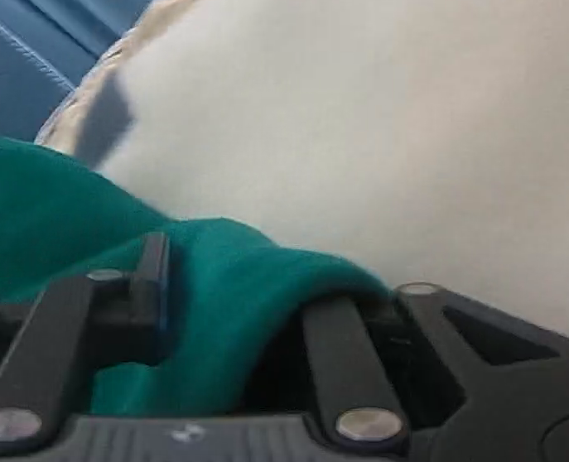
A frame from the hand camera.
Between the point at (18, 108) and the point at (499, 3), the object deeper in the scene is the point at (18, 108).
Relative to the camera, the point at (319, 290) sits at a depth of 96 millimetres.
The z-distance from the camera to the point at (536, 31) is 141 millimetres.
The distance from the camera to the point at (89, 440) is 58 millimetres.
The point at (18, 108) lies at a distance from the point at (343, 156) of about 1290 millimetres.
